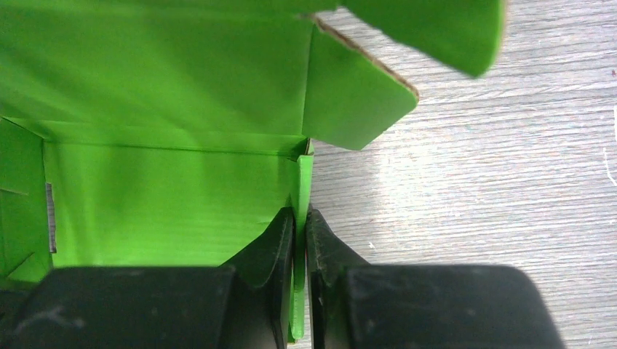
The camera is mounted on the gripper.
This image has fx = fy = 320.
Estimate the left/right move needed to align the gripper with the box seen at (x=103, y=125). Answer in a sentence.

The left/right gap between the gripper fingers and the box seen at (x=103, y=125) measures 7.4 centimeters left.

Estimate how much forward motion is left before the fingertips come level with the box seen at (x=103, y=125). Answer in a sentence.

The approach depth from the fingertips to the box seen at (x=103, y=125) is about 1.1 centimeters.

